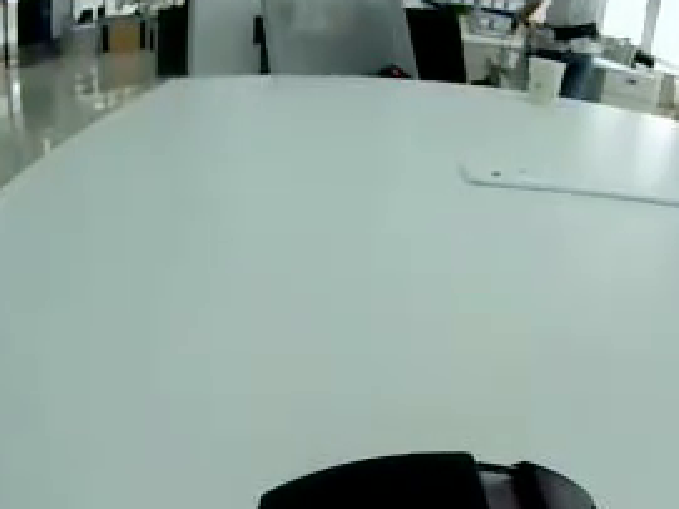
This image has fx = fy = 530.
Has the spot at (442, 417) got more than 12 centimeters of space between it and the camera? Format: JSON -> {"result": true}
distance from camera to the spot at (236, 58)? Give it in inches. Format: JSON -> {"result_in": 148.5}
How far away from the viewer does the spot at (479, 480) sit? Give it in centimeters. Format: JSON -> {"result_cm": 7.1}
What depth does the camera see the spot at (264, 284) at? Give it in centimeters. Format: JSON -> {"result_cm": 29.6}
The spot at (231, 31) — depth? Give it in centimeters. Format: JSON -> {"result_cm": 370.7}
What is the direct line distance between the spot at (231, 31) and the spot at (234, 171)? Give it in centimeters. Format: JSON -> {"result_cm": 369.1}
